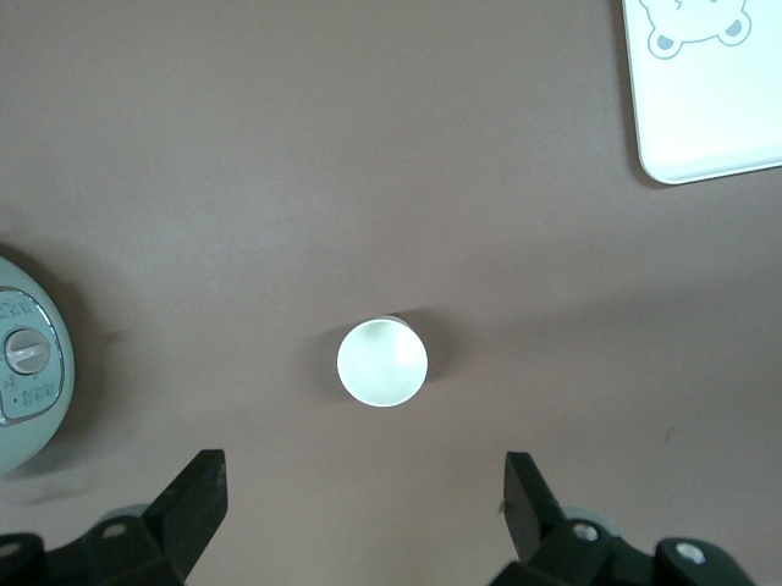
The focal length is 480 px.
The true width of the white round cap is 78mm.
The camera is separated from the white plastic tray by 442mm.
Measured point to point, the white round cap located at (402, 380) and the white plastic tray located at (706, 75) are 404mm apart.
